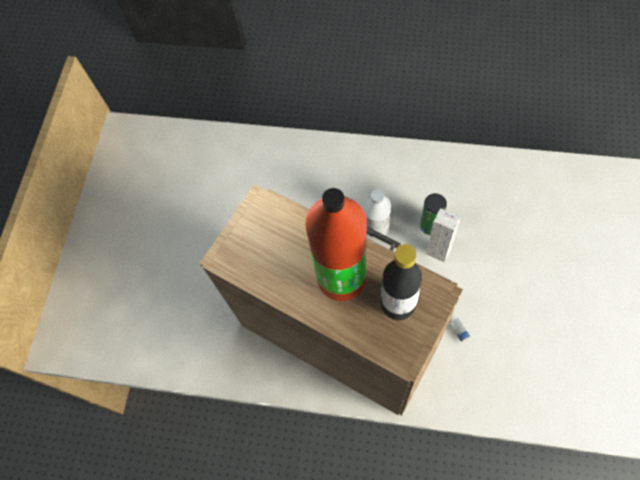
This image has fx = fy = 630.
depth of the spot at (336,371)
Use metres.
1.34
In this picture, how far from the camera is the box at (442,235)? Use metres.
1.42
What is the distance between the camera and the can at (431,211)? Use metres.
1.46
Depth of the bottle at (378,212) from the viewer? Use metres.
1.46
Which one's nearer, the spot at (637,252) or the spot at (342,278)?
spot at (342,278)
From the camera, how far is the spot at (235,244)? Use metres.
1.16
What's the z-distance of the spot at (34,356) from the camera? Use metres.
1.52
